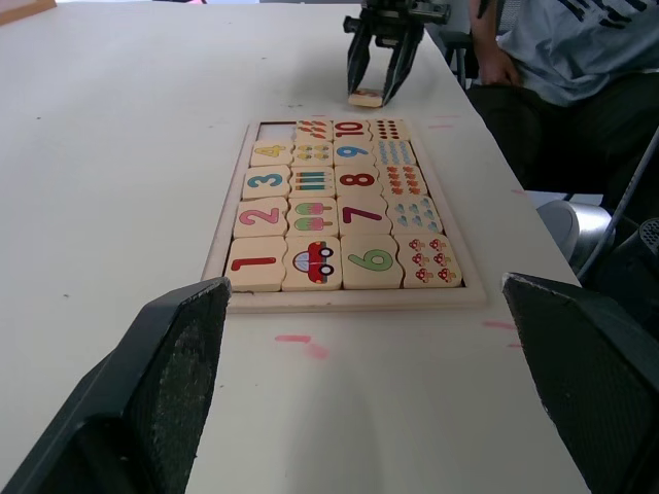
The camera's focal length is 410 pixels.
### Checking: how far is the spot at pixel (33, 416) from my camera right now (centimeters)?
14.0 centimeters

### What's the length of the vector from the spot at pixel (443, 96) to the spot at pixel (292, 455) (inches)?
13.4 inches

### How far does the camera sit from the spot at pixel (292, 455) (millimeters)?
132 millimeters

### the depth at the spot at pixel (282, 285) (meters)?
0.185 meters

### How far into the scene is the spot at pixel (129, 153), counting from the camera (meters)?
0.286 meters

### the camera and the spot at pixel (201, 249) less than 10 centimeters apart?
No

